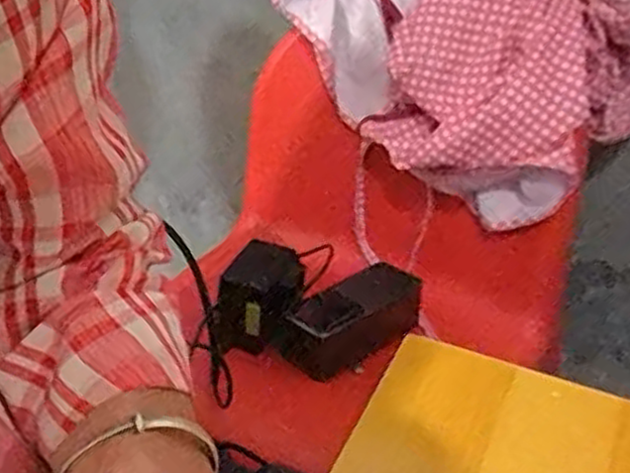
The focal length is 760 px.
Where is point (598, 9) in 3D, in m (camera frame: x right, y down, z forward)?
(0.216, -0.173, 0.625)

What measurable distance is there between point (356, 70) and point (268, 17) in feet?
0.561

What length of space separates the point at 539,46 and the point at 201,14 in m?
0.417

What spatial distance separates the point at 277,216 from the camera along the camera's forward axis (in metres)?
0.788

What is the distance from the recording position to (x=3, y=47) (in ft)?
0.696

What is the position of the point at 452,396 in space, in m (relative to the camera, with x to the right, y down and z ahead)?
(0.063, 0.075, 0.356)

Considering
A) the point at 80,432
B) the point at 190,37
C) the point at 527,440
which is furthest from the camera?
the point at 190,37

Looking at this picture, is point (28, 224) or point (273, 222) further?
point (273, 222)

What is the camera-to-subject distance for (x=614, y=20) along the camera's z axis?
0.619 meters

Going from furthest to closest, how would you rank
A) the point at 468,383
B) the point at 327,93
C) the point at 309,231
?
1. the point at 309,231
2. the point at 327,93
3. the point at 468,383

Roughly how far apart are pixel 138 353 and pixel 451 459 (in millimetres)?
145

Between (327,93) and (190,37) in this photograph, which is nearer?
(327,93)

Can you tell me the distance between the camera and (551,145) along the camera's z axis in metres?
0.601

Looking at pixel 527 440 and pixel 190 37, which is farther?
pixel 190 37

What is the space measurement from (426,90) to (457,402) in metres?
0.337

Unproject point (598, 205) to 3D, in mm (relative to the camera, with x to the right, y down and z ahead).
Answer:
(290, -29, 820)

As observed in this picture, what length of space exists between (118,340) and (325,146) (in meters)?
0.498

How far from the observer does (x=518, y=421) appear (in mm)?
340

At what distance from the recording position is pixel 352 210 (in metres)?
0.764

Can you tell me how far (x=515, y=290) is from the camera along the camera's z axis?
696 mm

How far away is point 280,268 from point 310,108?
16.1cm

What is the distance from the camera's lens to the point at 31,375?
264 millimetres

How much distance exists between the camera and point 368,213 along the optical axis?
757 mm
